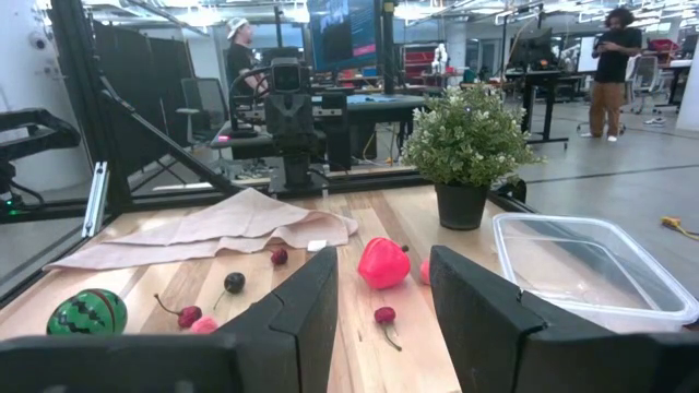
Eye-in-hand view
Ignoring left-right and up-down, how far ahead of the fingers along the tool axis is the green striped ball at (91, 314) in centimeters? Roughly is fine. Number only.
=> 17
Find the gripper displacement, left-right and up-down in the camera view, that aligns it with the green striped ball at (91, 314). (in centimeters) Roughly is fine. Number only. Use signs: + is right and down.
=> (-25, 16)
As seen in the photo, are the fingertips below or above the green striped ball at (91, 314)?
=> above
